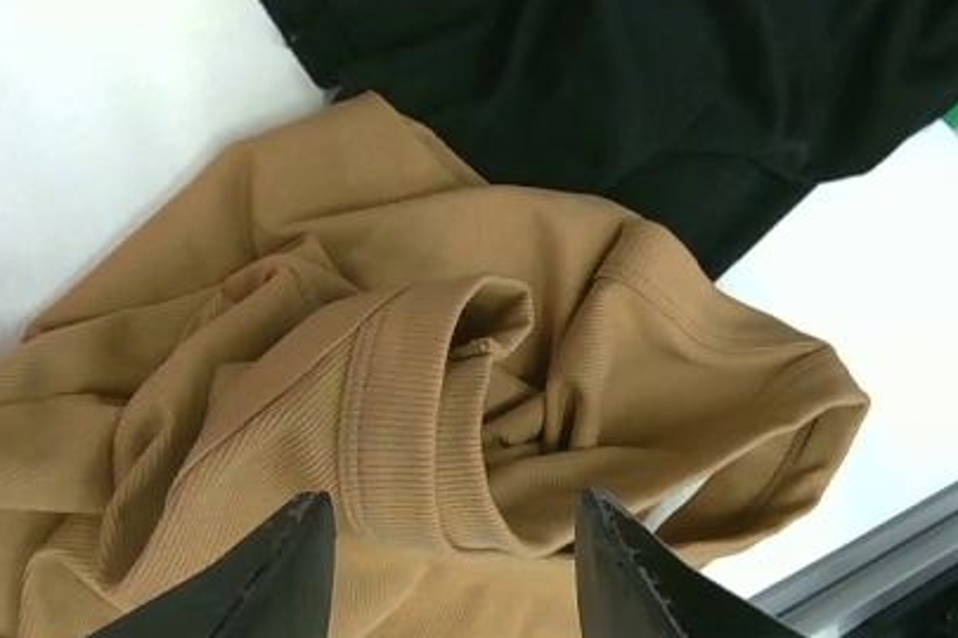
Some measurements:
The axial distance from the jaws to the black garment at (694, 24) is 227 mm.
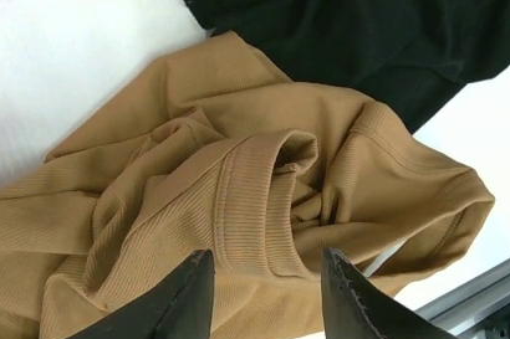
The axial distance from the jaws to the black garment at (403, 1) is 224 mm.
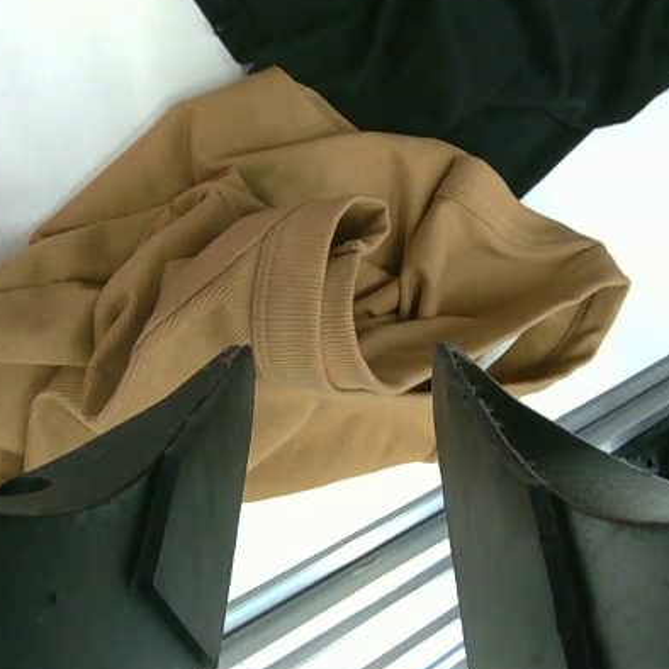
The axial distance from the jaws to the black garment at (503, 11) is 231 mm.
